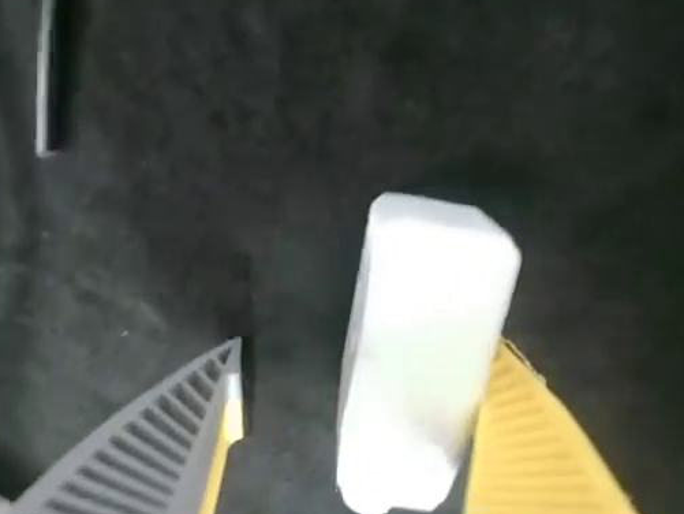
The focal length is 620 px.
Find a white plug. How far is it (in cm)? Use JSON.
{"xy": [437, 276], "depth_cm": 9.6}
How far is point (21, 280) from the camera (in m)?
0.13
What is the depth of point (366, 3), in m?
0.10
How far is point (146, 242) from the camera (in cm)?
12.2
